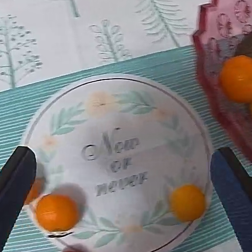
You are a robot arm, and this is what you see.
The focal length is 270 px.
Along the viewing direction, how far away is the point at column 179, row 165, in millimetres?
Around 271 millimetres.

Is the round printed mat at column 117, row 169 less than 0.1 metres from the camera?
No.

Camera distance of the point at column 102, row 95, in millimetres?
Around 298 millimetres.

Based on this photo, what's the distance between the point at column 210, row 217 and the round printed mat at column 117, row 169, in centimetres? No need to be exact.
Around 11 centimetres.

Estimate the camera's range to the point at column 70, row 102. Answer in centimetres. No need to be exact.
Around 29 centimetres.

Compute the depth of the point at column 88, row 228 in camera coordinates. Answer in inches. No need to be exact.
Around 10 inches.

